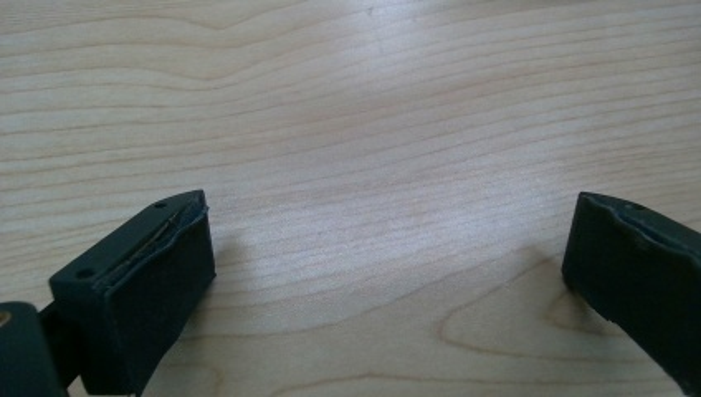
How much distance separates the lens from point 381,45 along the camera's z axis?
0.422ft

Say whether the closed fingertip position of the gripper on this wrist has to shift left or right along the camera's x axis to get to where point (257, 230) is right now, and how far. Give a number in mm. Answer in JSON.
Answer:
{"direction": "left", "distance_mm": 36}

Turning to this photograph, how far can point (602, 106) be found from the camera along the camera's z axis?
0.117 metres

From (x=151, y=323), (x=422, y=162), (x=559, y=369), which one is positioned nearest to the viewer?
(x=151, y=323)

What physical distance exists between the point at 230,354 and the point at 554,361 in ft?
0.263

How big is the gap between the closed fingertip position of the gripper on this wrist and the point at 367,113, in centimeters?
3.0

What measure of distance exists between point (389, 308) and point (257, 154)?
2.36 inches

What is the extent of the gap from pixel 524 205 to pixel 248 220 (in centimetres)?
8.0

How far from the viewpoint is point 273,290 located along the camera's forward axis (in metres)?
0.095

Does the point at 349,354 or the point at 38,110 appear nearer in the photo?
the point at 349,354

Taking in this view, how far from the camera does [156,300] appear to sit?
0.216 ft

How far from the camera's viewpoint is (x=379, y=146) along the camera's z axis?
0.367 ft

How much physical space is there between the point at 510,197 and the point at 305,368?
0.241 ft

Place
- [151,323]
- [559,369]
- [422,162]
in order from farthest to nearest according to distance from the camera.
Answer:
[422,162], [559,369], [151,323]

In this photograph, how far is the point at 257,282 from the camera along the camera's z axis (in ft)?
0.315

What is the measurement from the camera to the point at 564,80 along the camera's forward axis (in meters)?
0.122

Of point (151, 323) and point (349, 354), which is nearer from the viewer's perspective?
point (151, 323)

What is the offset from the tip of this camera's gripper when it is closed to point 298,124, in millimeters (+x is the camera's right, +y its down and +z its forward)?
(-27, -26, 3)

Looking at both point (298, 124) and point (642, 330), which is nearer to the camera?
point (642, 330)

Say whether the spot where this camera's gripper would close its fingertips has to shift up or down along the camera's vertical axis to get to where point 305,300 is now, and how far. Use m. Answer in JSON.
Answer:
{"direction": "down", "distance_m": 0.025}

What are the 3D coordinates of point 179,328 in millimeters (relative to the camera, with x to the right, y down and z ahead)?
(-35, 26, 73)

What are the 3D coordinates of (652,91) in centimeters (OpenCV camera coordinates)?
(10.1, -3.6, 12.0)

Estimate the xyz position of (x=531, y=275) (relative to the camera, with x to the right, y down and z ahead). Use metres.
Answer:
(0.049, 0.021, 0.096)

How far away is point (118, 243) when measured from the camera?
2.49 inches

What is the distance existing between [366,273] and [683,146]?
0.107m

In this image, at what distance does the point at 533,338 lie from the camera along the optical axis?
0.090m
